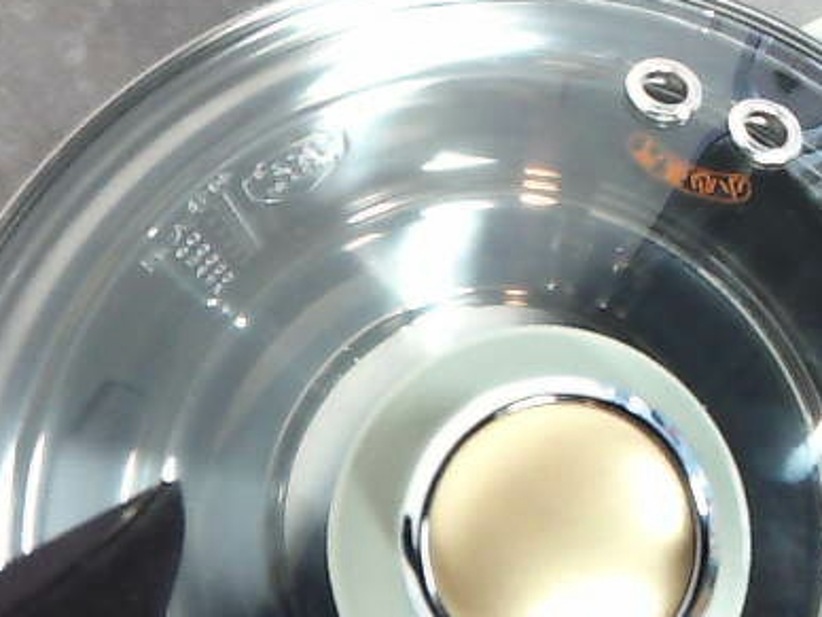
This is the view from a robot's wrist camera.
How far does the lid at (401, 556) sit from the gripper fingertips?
0.025 meters
